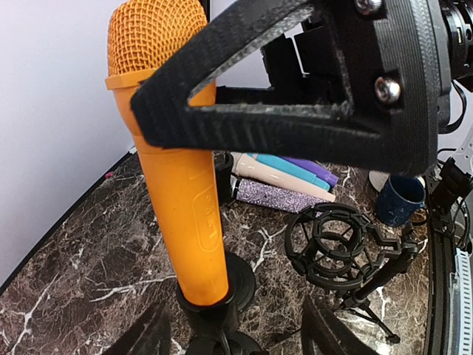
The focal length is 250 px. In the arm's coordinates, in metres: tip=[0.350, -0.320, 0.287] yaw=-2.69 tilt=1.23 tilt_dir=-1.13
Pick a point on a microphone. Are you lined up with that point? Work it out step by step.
Microphone: at (148, 29)
Spot straight below the gripper: below the picture
Gap right in the picture ≈ -0.031 m
Gap up in the picture ≈ 0.060 m
Picture right, in the arm's axes = (cos(yaw), sin(yaw)) = (cos(-2.69), sin(-2.69)) = (-0.900, -0.436)
Picture up, in the arm's axes = (-sin(yaw), cos(yaw)) = (0.436, -0.900)
Move = gap right × picture right + gap up × picture up = -0.031 × (-0.900, -0.436) + 0.060 × (0.436, -0.900) = (0.054, -0.040) m
Target = tip + move = (0.350, -0.320) + (0.054, -0.040) = (0.404, -0.360) m
Length of the move = √(0.054² + (-0.040)²) = 0.067 m
Lined up (within 0.02 m)? 0.067 ≥ 0.02, so no
